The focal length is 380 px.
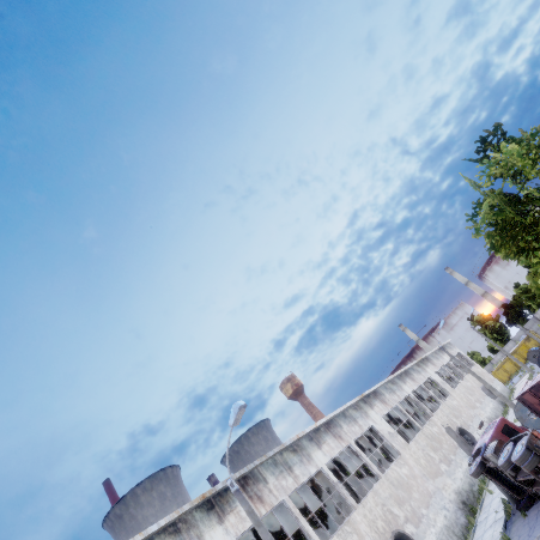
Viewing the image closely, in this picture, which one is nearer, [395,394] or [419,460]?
[419,460]

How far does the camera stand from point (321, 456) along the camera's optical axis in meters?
24.0

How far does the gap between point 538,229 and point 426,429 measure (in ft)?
96.3

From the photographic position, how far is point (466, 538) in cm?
2523

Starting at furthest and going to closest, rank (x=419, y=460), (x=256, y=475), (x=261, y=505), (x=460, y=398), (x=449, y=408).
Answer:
(x=460, y=398)
(x=449, y=408)
(x=419, y=460)
(x=256, y=475)
(x=261, y=505)

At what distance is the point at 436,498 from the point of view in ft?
88.1

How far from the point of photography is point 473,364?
192 ft

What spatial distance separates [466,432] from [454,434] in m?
13.9

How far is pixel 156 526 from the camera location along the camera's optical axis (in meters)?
15.1

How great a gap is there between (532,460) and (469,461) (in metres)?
7.71

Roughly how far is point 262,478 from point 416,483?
12.6 meters

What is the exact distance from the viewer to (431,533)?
23854 mm

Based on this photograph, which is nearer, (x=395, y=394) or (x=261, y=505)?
(x=261, y=505)

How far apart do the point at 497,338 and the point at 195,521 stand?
76.7 metres

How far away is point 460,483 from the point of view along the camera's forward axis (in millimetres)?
29975

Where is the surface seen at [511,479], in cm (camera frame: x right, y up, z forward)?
(1188, -1026, 2031)

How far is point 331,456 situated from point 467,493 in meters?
12.3

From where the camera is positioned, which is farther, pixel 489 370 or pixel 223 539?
pixel 489 370

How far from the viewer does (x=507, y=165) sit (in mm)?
9323

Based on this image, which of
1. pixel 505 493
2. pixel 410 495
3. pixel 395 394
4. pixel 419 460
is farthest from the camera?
pixel 395 394

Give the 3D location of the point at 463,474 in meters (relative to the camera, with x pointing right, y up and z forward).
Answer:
(14.72, -15.53, 31.23)

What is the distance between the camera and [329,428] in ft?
87.9

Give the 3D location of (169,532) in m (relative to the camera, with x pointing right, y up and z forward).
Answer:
(-4.02, -10.24, 15.61)
